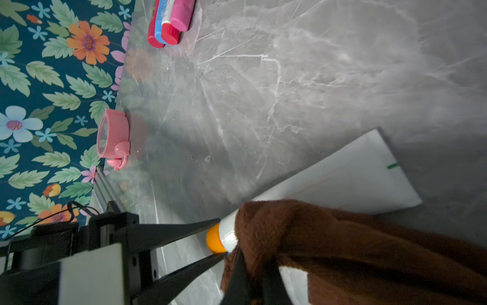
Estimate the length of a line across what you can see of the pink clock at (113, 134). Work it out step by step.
Actual size ≈ 13.8 cm
Edges: (112, 166), (115, 110)
Size in pixels = √((115 - 112)² + (166 - 110)²) = 56 px
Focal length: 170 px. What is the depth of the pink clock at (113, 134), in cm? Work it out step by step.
Distance = focal length × actual size / size in pixels = 170 × 13.8 / 56 = 41.9 cm
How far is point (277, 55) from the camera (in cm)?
18.0
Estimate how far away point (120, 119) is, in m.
0.437
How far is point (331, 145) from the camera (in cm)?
14.0
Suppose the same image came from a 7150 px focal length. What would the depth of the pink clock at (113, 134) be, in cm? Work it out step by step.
Distance = focal length × actual size / size in pixels = 7150 × 13.8 / 56 = 1762.0 cm
